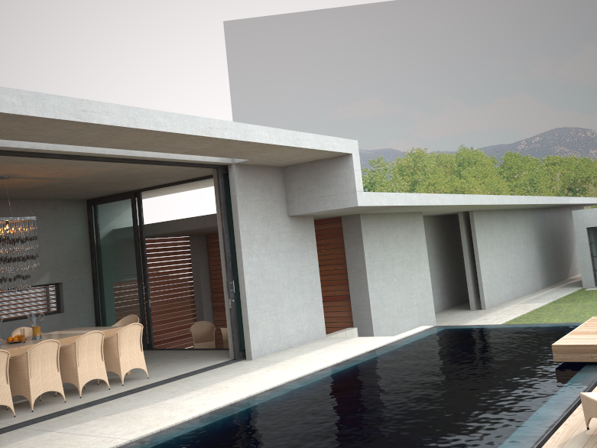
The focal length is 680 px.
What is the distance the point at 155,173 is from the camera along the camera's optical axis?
11652 millimetres

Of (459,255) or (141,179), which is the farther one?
(459,255)

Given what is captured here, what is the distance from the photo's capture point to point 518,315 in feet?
60.0

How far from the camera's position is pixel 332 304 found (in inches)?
611

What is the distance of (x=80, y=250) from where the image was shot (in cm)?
1443

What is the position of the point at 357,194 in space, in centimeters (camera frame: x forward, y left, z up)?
(1167, -101, 51)

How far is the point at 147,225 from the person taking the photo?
1457 centimetres

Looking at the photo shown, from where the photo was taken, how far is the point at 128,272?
14006 mm

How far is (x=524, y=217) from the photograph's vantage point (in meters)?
25.0

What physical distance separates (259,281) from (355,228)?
152 inches

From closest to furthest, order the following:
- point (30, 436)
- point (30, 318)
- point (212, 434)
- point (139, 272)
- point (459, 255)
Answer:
point (212, 434)
point (30, 436)
point (139, 272)
point (459, 255)
point (30, 318)

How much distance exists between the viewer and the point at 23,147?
8.07 meters

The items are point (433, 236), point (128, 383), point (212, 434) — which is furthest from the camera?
point (433, 236)

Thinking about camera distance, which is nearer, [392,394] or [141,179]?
[392,394]

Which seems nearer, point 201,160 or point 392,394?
point 392,394

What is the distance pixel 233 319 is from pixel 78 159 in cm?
381

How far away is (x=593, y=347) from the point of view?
8151mm

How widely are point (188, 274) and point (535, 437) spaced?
1294 cm

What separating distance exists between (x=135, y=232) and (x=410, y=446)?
927 centimetres

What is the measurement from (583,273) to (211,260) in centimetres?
1428

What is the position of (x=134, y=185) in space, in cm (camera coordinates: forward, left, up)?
(1299, 316, 75)

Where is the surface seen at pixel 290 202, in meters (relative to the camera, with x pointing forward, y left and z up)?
(12.45, 0.16, 0.39)

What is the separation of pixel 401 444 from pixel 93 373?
5.23 meters
